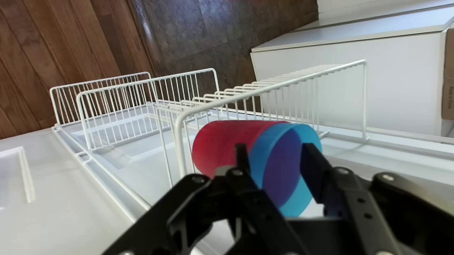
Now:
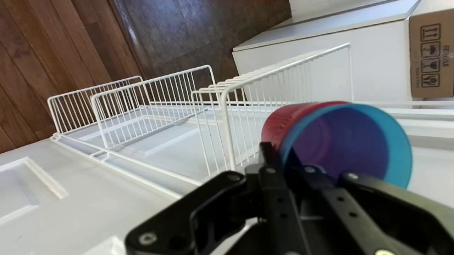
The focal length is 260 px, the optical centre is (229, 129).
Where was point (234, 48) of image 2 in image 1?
[252, 48]
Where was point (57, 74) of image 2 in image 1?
[66, 64]
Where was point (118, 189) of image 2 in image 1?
[84, 202]
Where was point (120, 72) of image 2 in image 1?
[130, 66]
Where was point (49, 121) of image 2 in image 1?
[53, 111]
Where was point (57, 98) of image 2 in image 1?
[62, 89]
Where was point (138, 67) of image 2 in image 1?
[149, 62]
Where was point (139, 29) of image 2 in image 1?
[154, 23]
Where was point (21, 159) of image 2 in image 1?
[16, 148]
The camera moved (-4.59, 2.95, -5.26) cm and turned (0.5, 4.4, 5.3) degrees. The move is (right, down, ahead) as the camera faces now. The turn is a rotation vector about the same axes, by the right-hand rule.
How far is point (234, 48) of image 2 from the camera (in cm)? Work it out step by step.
In image 1: (252, 48)
Lens distortion: small
With the camera's turn undone = (252, 48) rotated by (-0.5, -4.4, -5.3) degrees = (225, 50)
Shift in x = 225 − 234 = -9 px, too small to triangulate
Estimated depth ≈ 137.4 cm
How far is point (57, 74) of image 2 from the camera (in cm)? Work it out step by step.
In image 1: (66, 64)
Lens distortion: small
With the camera's turn undone = (66, 64) rotated by (-0.5, -4.4, -5.3) degrees = (31, 80)
Shift in x = 31 − 57 = -26 px
Pixels from centre = 31 − 229 = -198 px
Depth = (focal length × move right − pixels from centre × move ahead) / shift = (260 × (-4.59) − (-198) × (-5.26)) / (-26) = (-1193.4 − 1041.48) / (-26) = -2234.88 / (-26) = 86.0 cm
